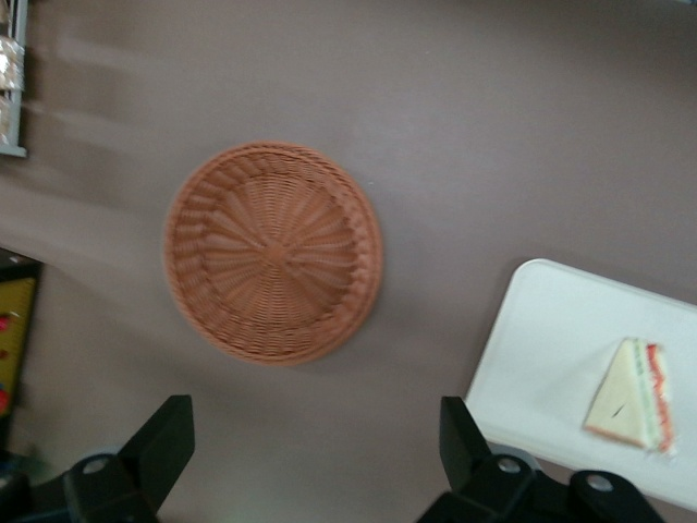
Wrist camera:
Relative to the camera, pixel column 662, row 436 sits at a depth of 23 inches.
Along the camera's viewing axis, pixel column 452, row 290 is 23 inches out.
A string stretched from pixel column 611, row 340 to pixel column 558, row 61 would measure 15 inches.
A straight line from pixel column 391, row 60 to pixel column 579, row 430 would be 22 inches long.
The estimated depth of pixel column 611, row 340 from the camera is 22 inches.
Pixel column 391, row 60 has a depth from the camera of 22 inches.
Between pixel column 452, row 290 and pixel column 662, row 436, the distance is 14 inches.
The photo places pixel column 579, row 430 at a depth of 23 inches.
